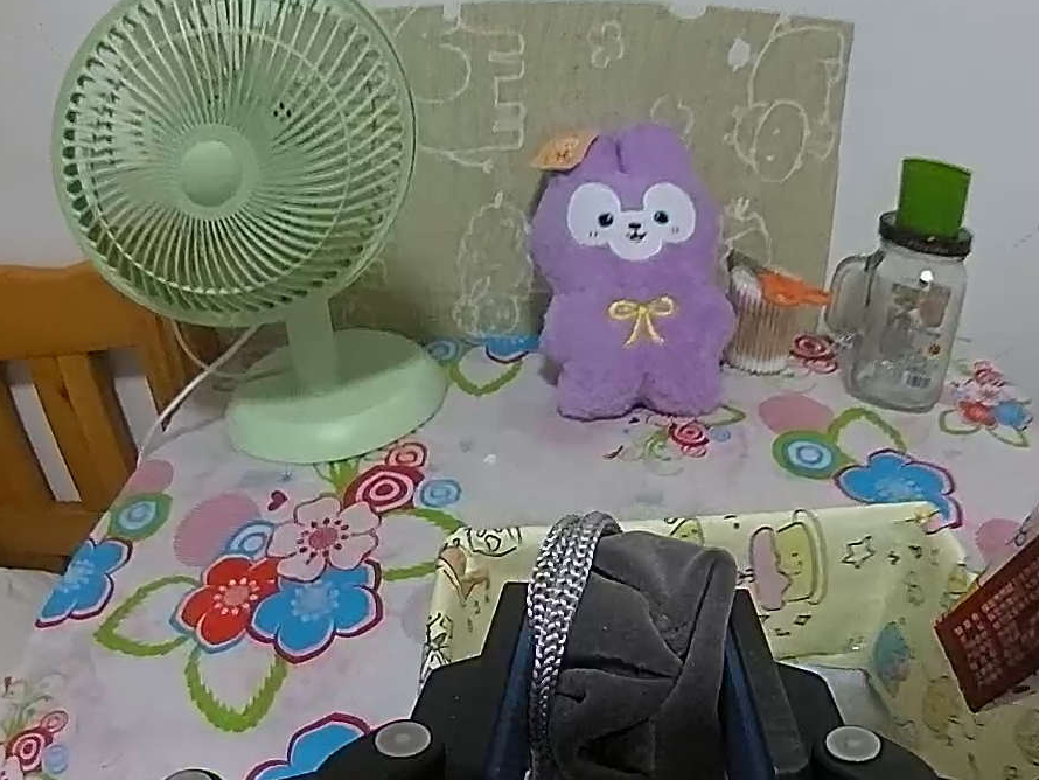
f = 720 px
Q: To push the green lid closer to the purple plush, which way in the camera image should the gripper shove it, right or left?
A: left
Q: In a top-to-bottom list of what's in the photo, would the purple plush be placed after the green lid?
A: yes
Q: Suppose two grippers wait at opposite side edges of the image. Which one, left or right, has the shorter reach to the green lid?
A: right
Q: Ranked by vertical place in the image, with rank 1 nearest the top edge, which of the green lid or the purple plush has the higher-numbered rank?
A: the purple plush
